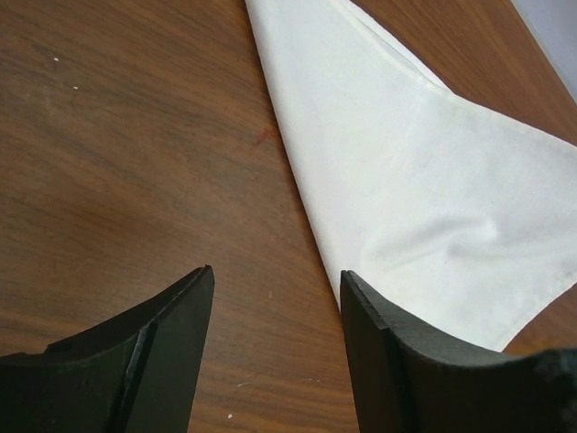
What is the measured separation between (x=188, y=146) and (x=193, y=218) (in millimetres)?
50

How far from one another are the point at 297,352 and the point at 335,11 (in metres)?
0.29

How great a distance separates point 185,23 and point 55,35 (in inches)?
2.98

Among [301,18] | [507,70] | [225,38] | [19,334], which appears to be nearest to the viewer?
[19,334]

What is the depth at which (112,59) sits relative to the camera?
0.714 ft

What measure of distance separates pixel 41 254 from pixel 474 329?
1.512 feet

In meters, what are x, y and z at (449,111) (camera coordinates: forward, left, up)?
(0.369, -0.169, 0.110)

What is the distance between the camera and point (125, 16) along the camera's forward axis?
218mm

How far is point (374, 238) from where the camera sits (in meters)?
0.34

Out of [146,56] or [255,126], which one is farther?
[255,126]

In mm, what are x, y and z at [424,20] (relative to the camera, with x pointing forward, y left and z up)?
(339, -131, 189)

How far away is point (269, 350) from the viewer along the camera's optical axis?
29.8 cm

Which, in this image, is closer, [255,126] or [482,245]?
[255,126]

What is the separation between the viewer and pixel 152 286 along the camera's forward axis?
246 millimetres

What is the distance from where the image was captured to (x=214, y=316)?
27.0cm

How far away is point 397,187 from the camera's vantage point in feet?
1.13

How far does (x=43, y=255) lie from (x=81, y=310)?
0.135ft

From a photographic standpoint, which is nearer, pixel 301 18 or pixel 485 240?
pixel 301 18

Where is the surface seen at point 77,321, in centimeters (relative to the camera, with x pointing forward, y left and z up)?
(22.5, 13.3, -6.6)

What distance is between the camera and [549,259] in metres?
0.51

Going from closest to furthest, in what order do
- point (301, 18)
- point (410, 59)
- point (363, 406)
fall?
point (363, 406), point (301, 18), point (410, 59)

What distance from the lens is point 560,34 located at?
1.464 feet

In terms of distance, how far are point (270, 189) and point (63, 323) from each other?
16.4 cm
